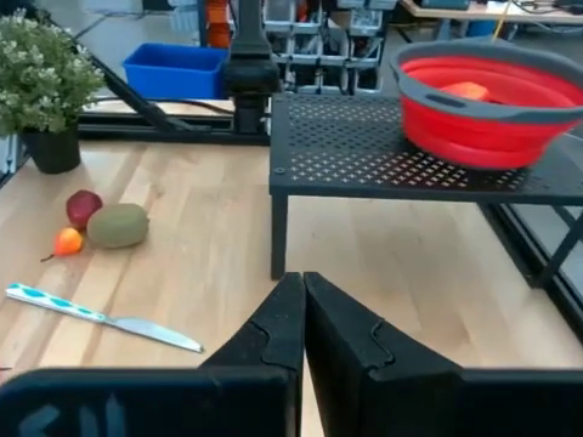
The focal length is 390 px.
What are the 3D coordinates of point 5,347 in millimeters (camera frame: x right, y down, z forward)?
(-279, 126, 358)

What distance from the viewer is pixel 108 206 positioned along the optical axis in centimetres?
46.4

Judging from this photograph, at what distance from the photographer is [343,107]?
508 millimetres

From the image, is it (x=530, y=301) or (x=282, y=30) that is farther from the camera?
(x=282, y=30)

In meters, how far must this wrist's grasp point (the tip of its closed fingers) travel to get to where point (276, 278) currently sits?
0.35

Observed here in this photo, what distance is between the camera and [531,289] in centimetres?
47.5

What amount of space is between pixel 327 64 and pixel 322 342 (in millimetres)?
2375

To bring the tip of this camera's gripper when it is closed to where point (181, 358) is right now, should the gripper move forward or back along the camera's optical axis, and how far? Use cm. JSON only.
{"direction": "forward", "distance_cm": 25.9}

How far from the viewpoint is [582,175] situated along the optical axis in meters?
0.41

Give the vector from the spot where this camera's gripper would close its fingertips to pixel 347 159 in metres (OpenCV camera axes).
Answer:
(0.055, -0.079, 0.298)

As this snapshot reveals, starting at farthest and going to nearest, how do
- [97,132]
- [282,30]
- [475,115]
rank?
1. [282,30]
2. [97,132]
3. [475,115]

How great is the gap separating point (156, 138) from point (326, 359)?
26.36 inches

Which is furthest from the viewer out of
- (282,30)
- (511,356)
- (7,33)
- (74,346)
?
(282,30)

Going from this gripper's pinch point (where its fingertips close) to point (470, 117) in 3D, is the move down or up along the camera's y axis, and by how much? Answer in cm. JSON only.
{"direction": "up", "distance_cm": 10.1}

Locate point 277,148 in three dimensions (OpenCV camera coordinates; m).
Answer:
(-0.016, -0.074, 0.417)

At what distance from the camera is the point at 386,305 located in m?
0.44

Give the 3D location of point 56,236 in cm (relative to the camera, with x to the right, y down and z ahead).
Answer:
(-30.3, 2.3, 48.0)

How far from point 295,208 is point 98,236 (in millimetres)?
263

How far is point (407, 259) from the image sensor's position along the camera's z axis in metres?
0.50

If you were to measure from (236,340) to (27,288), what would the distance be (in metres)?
0.44

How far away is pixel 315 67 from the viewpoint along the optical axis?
2271 mm

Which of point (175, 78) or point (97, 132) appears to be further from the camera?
point (175, 78)

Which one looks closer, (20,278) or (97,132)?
(20,278)

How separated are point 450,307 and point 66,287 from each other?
42.9cm

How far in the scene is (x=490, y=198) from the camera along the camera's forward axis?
0.38m

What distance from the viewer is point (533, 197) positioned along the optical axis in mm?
381

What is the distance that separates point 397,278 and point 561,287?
0.18 metres
